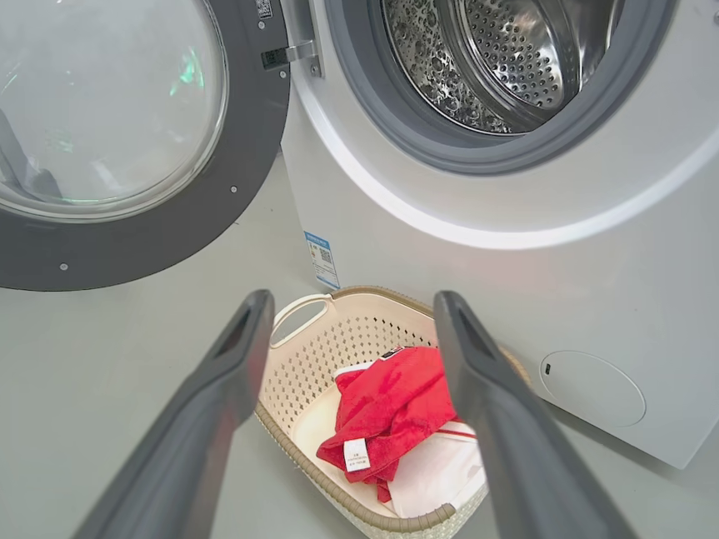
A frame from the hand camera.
closer to viewer the spot at pixel (207,386) vs the spot at pixel (117,441) ... spot at pixel (207,386)
more remote of the spot at pixel (635,371) and the spot at pixel (190,252) ... spot at pixel (190,252)
measured depth of the spot at pixel (287,484) (inches) ... 18.6
nearer to lens (the spot at pixel (470,244) / the spot at pixel (579,30)) ... spot at pixel (470,244)
